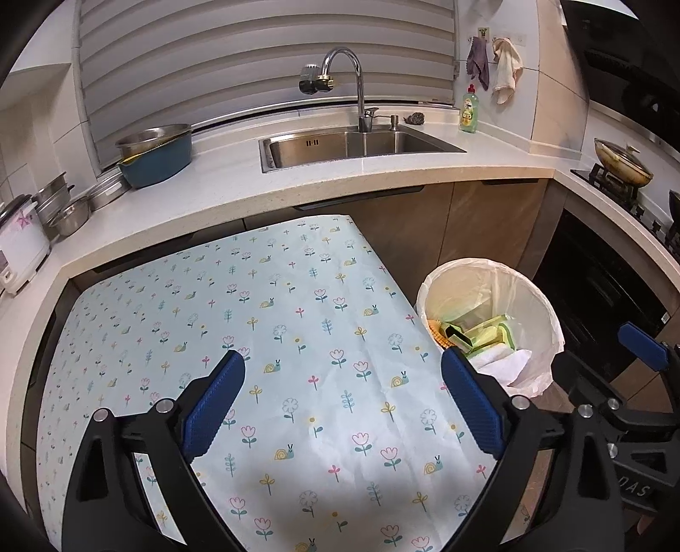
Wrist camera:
Prompt: Give me the depth of pixel (426, 246). Answer in a sentence.
Response: The range from the camera to pixel (426, 246) is 705 mm.

Prompt: Find the depth of pixel (187, 285). Answer in a sentence.
Response: Pixel (187, 285) is at a depth of 377 mm.

Prompt: Out of pixel (398, 466) and pixel (288, 217), which one is the farther away? Answer in a sentence.
Response: Comparing pixel (398, 466) with pixel (288, 217), the object at greater depth is pixel (288, 217).

Prompt: Give me the depth of pixel (183, 355). Answer in a sentence.
Response: Pixel (183, 355) appears at a camera distance of 280 mm.

Prompt: Tell me the distance from the viewpoint to pixel (309, 481). Answer in a sentence.
Response: The picture puts pixel (309, 481) at a depth of 178 mm.

Prompt: How long would a straight line from pixel (183, 355) to pixel (426, 246) be? Answer in a sentence.
Response: The real-world distance between pixel (183, 355) and pixel (426, 246) is approximately 640 mm.

Prompt: If I'm looking through this camera, how far away is pixel (318, 80)? Answer in a sentence.
Response: From the lens, pixel (318, 80) is about 578 mm away.

